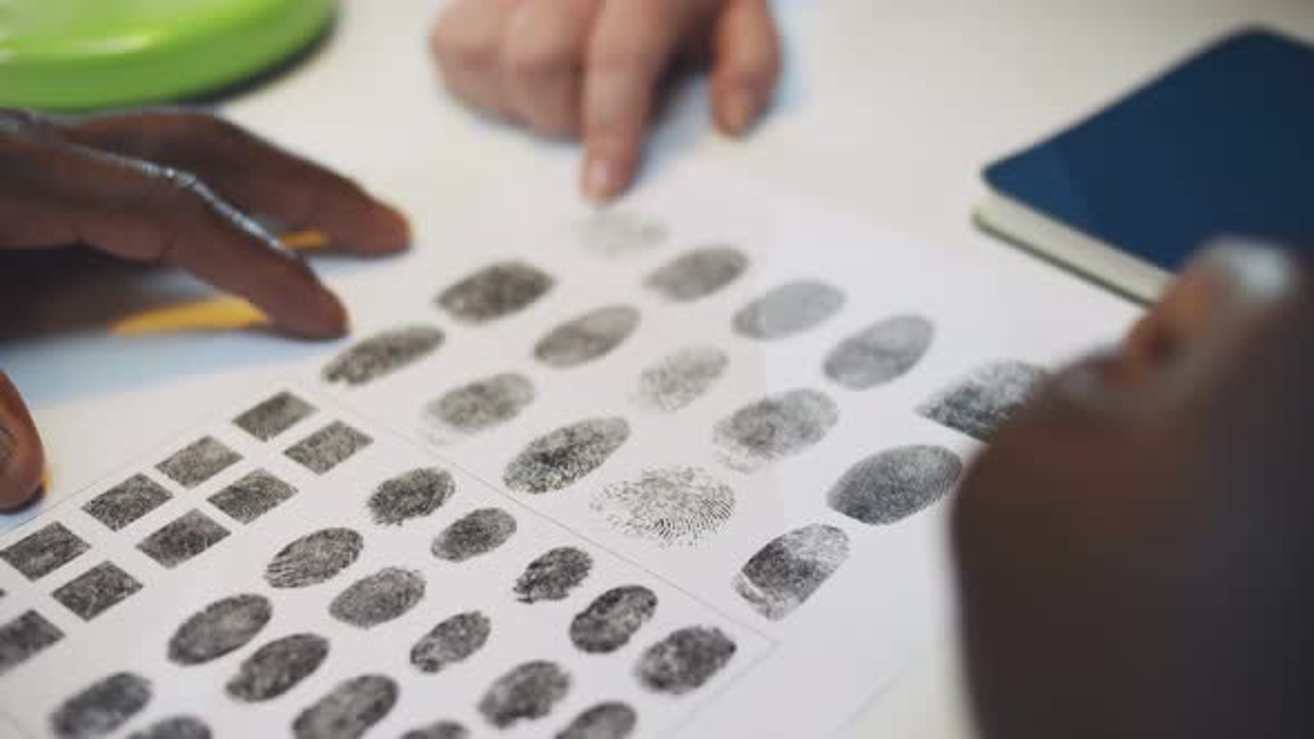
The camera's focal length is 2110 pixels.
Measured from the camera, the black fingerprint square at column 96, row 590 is 38.3 cm away.
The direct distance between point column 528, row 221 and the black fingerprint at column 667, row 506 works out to 11.7 cm.
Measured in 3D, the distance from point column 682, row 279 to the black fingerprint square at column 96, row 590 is 14.7 cm.
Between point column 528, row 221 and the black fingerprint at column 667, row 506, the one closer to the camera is the black fingerprint at column 667, row 506.
